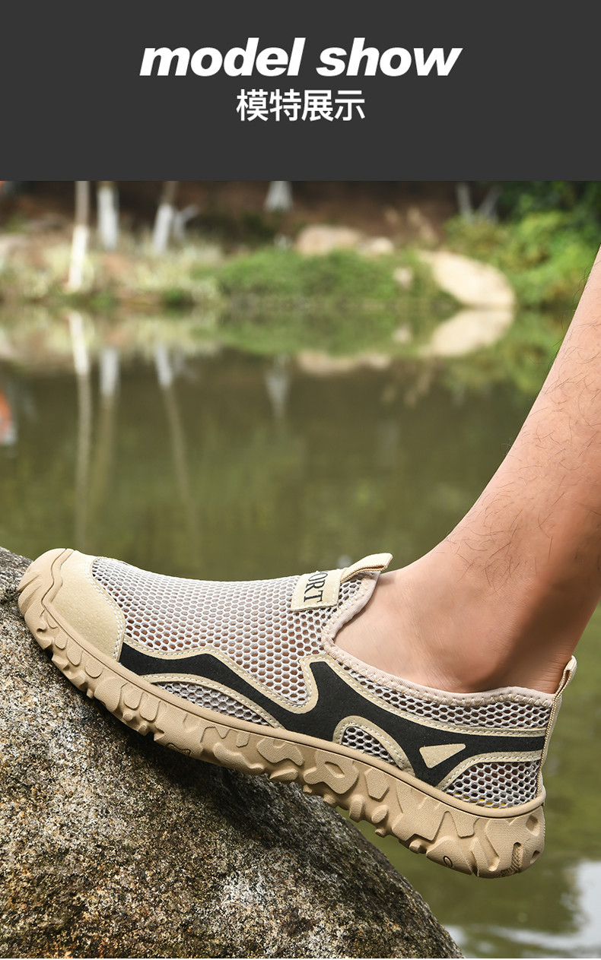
Do you know how wide the mesh upper near [281, 657] is? Tell me briefly.
90 mm wide.
The beige mesh shoe near [300, 699] width? Answer in a sentence.
I'd estimate 117 mm.
Measure the straight-line distance from the beige mesh shoe near [300, 699] to the mesh upper near [281, 657]. Tell me briefly.
Around 24 mm, point to point.
Next: overall length of the mesh upper near [281, 657]. Answer in a sentence.
It's about 246 mm long.
